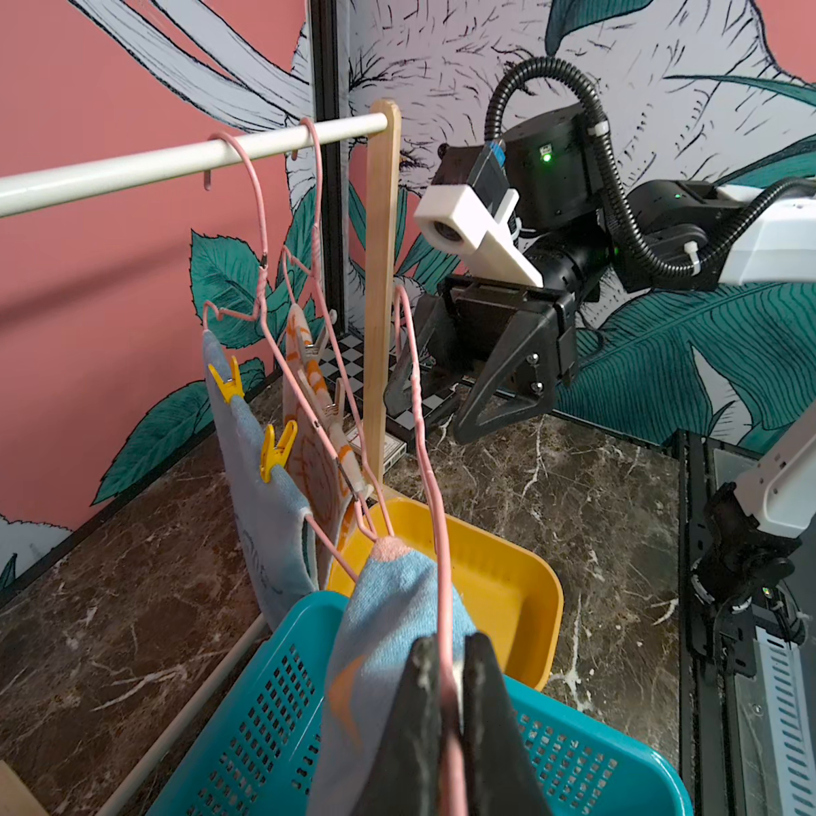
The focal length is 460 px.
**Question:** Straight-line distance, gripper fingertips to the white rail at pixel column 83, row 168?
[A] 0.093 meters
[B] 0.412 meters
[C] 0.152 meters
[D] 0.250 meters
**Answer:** D

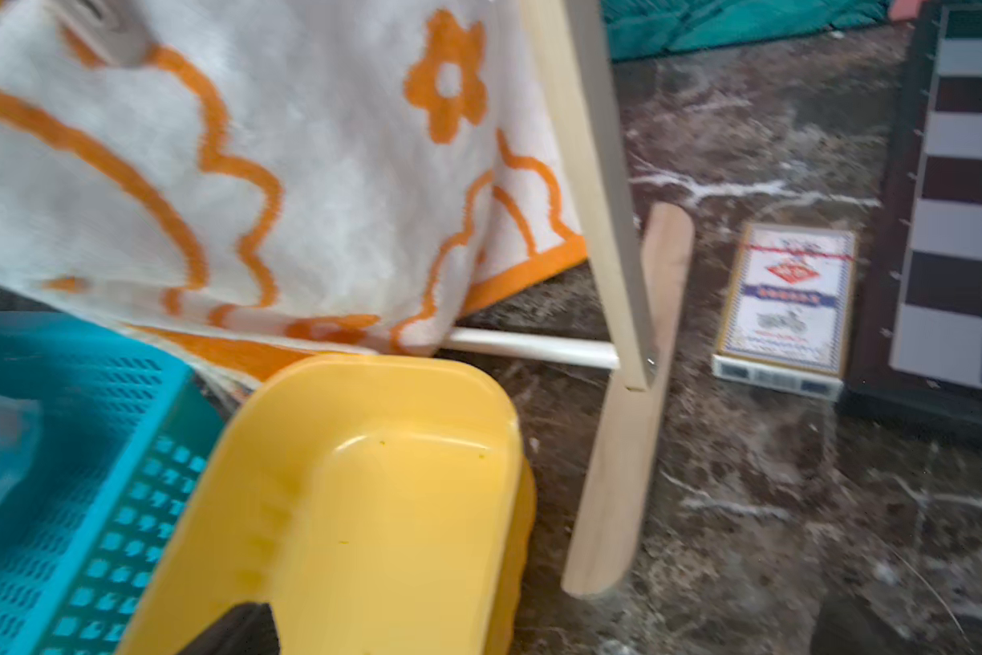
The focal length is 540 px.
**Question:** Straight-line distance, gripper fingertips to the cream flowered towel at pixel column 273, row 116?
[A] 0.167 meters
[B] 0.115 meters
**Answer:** A

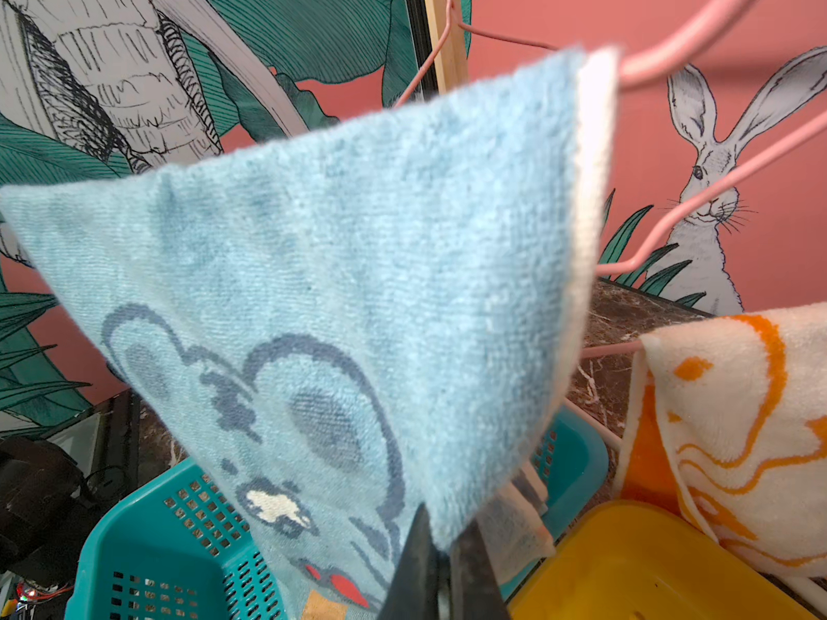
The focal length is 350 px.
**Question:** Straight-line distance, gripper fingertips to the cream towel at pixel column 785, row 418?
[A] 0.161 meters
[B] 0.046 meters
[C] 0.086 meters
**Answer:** A

